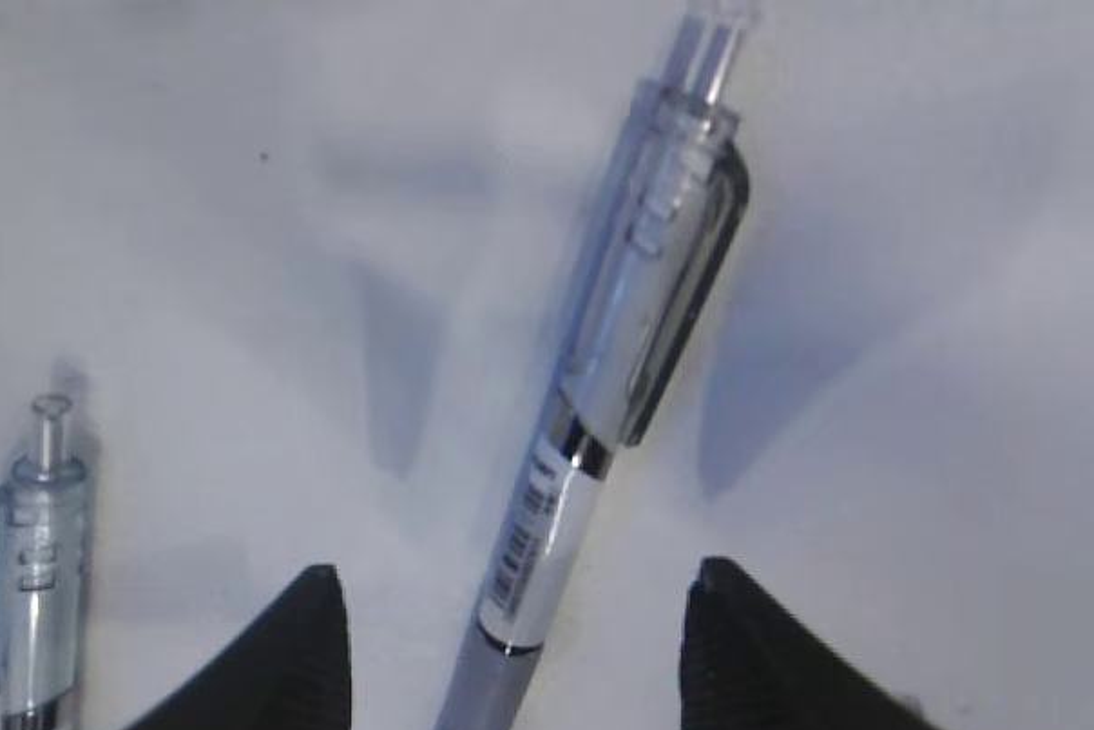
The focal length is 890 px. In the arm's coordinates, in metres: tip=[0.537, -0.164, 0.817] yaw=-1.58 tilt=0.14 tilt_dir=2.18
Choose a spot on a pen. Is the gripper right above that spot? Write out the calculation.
Pen: pixel (37, 511)
Spot straight below the gripper: (516, 533)
Offset right in the image ≈ -0.074 m
Offset up in the image ≈ -0.001 m
Image right, in the arm's axes = (cos(yaw), sin(yaw)) = (cos(-1.58), sin(-1.58)) = (-0.009, -1.000)
Image up, in the arm's axes = (-sin(yaw), cos(yaw)) = (1.000, -0.009)
Move = offset right * image right + offset up * image up = -0.074 * (-0.009, -1.000) + (-0.001) * (1.000, -0.009) = (0.000, 0.074) m
Goal = tip + move = (0.537, -0.164) + (0.000, 0.074) = (0.537, -0.090) m
Length of the move = sqrt(0.000^2 + 0.074^2) = 0.074 m
Lined up (within 0.02 m)? 0.074 >= 0.02, so no
